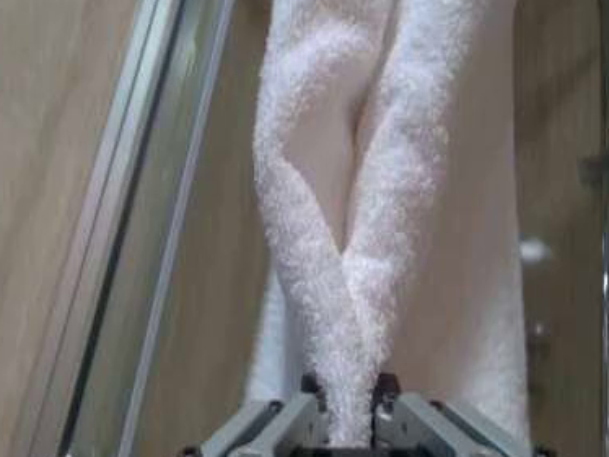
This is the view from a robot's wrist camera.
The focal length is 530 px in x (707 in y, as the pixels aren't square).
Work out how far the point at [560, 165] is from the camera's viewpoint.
Measured from the camera, the point at [560, 165] is 1.015 m away.
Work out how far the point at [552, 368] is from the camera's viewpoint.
Measured from the camera, the point at [552, 368] is 0.923 m away.
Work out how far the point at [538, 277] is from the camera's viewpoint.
Measured from the camera, the point at [538, 277] is 0.995 m away.
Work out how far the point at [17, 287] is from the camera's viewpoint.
Measured from the camera, the point at [17, 287] is 0.786 m away.
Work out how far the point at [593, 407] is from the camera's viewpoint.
Measured from the camera, the point at [593, 407] is 0.839 m away.
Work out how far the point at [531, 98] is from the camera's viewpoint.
Measured from the camera, the point at [531, 98] is 1.134 m away.
